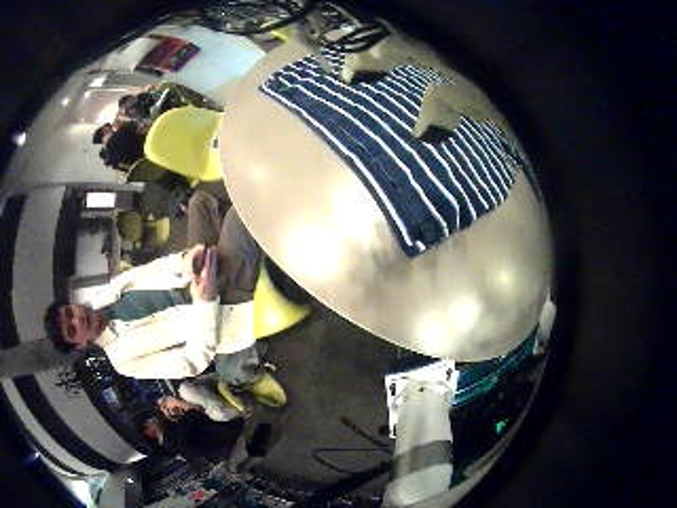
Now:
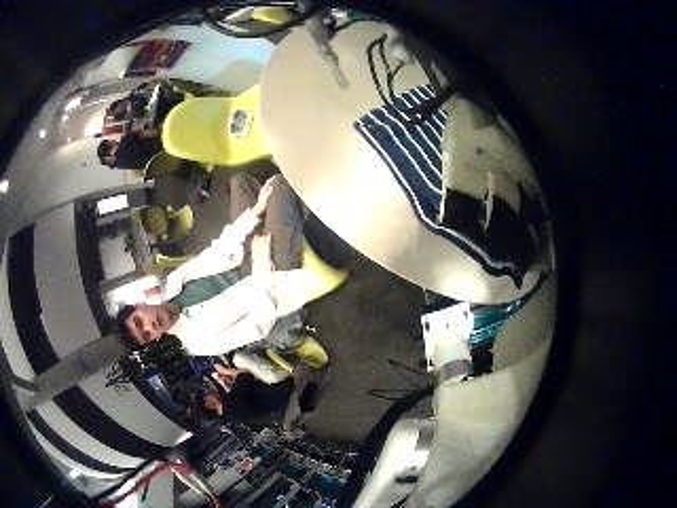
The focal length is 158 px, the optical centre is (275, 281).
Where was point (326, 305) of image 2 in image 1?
[288, 342]
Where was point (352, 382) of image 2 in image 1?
[312, 426]
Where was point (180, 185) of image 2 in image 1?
[165, 195]
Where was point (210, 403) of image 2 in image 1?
[151, 430]
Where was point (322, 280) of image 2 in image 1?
[277, 316]
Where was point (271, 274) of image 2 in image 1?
[214, 304]
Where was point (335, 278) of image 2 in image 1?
[293, 315]
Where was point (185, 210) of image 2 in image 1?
[163, 222]
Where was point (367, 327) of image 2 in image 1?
[329, 370]
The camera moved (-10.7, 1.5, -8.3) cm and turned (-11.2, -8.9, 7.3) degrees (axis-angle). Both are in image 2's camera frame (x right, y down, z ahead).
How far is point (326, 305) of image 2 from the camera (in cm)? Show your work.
In image 1: (288, 342)
Lens distortion: small
Corrected for the turn = (288, 342) rotated by (11.2, 8.9, -7.3) degrees = (317, 306)
Disparity in x = 317 − 326 = -9 px, too small to triangulate
Estimated depth ≈ 130.4 cm
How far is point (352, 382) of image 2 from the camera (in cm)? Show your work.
In image 1: (312, 426)
Lens distortion: too large to triangulate
Estimated depth ≈ 138.2 cm
